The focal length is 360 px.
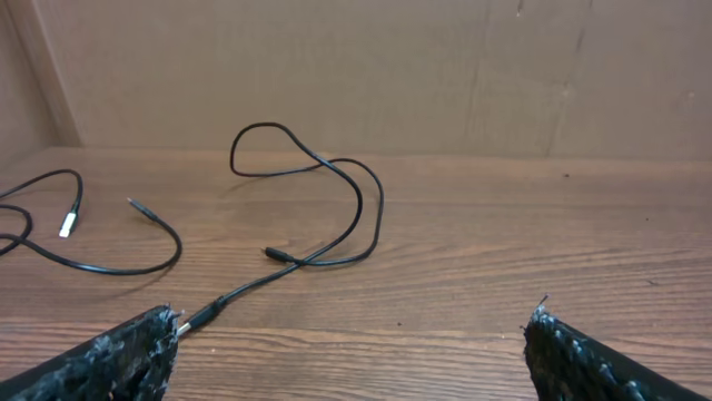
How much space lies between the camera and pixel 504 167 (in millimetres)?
578

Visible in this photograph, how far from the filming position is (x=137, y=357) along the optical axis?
0.079 metres

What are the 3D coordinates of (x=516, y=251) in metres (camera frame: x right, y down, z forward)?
(0.174, 0.054, 0.393)

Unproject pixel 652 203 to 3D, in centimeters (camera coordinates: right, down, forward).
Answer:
(39.9, 0.3, 48.3)

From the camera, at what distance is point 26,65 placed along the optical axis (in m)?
0.579

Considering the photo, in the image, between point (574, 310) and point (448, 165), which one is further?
point (448, 165)

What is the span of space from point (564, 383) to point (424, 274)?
28.1 centimetres

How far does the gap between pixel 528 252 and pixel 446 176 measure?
190mm

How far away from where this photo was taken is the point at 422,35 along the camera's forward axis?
1.749 ft

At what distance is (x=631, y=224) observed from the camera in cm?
43.8

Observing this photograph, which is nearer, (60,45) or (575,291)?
(575,291)

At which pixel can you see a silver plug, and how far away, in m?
(190, 323), 0.295 m

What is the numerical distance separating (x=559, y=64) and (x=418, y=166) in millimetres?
262

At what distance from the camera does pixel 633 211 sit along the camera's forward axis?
1.529 feet

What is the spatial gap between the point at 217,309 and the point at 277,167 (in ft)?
0.978

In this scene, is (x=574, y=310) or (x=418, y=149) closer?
(x=574, y=310)

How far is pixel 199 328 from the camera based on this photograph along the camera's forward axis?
0.301 m

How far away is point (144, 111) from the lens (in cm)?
60.6

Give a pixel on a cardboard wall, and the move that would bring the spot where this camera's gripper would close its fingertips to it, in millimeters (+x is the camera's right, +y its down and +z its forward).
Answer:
(446, 67), offset (138, -239, 459)
